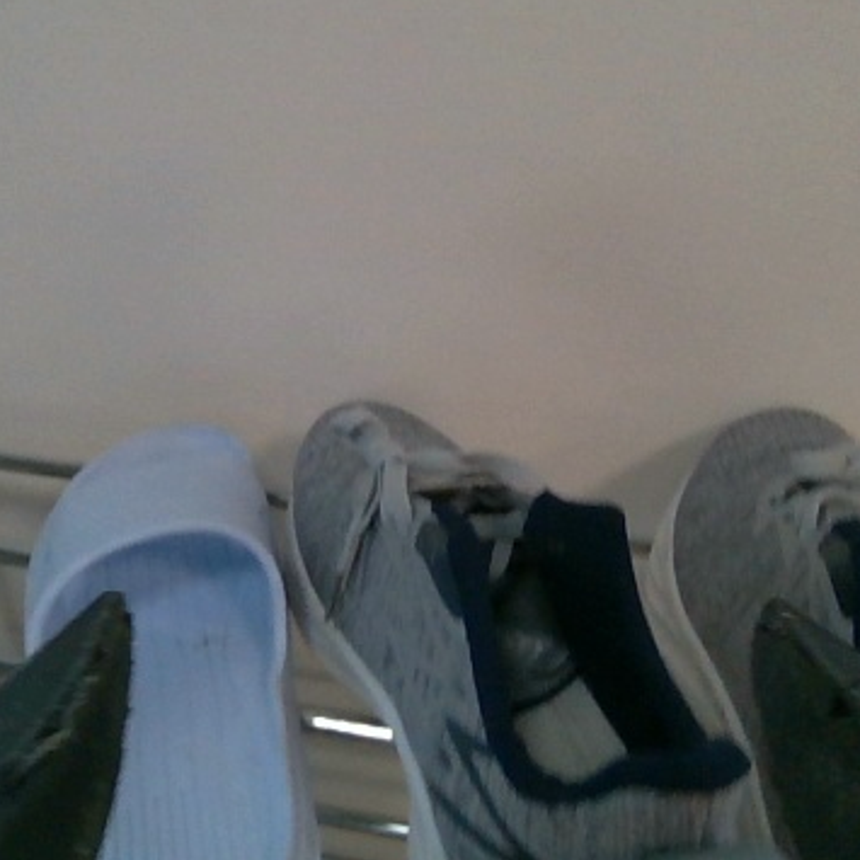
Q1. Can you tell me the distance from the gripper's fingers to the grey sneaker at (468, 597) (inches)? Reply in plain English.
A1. Measured from the fingertips, the grey sneaker at (468, 597) is 6.5 inches away.

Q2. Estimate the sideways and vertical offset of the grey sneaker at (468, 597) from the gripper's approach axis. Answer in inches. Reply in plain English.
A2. Aligning the claw with the grey sneaker at (468, 597) in gripper coordinates takes 0.8 inches to the right and 4.1 inches down.

